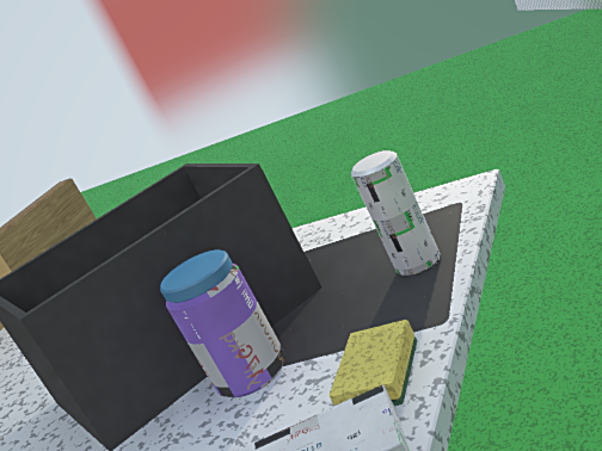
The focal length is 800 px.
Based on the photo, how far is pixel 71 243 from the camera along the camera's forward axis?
0.989 metres

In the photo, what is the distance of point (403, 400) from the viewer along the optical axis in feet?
2.228

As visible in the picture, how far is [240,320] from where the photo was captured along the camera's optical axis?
783 millimetres

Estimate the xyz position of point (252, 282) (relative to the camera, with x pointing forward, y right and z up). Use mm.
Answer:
(907, -54, -64)

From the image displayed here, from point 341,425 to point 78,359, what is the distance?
309 mm

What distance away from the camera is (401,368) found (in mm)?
698

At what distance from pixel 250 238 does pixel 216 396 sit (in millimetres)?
179

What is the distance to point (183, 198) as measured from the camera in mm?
1063

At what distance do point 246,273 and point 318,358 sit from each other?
14.4 cm

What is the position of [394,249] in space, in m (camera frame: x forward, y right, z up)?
(0.866, 0.102, -0.027)

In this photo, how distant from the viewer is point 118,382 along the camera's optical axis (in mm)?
832

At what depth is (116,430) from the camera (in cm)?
83.4

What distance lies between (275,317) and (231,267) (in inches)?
6.13

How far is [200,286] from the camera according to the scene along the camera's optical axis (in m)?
0.764

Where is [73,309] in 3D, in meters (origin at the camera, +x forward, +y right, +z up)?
(0.803, -0.225, -0.083)

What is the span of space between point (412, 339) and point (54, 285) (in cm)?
46.8

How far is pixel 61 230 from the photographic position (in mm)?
2233
